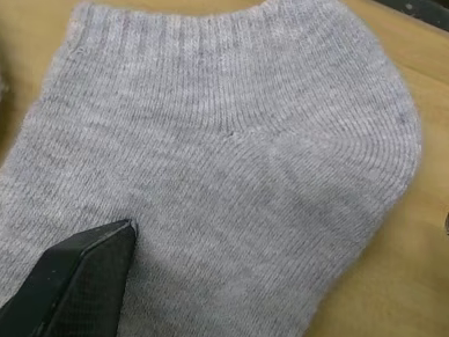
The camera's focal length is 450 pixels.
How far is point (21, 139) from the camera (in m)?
0.111
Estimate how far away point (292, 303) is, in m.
0.104
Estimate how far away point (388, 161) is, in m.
0.119
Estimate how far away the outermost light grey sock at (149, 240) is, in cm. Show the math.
Physical size ≈ 8.2 cm
Endpoints: (6, 162), (307, 327)
Size in pixels = √((307 - 6)² + (327 - 162)²) = 343 px
Depth = focal length × physical size / size in pixels = 450 × 8.2 / 343 = 10.8 cm
